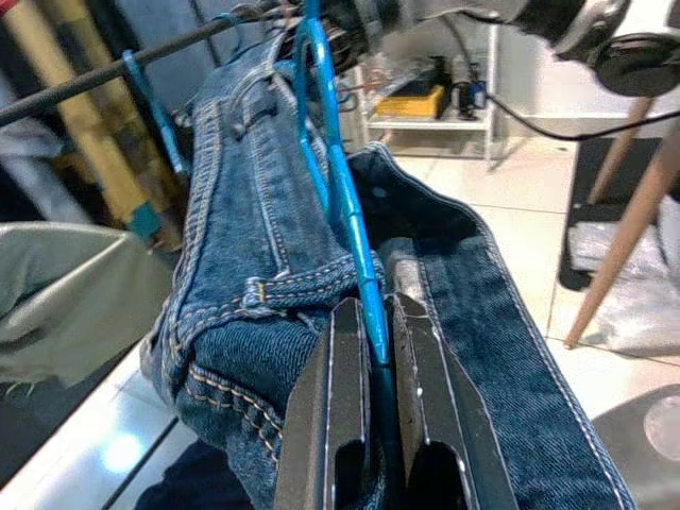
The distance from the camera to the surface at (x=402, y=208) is 7 inches.
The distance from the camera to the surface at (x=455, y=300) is 6 inches.
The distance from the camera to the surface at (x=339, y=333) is 3 inches.
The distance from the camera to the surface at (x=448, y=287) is 6 inches.
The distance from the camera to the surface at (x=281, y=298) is 5 inches.
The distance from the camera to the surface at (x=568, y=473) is 4 inches.
